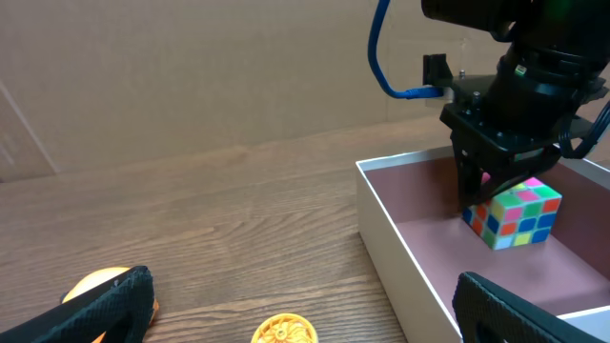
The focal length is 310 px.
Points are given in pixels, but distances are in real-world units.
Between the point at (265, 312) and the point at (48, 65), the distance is 53.5 cm.
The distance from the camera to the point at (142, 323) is 8.9 cm.
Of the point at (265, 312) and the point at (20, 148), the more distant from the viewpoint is the point at (20, 148).
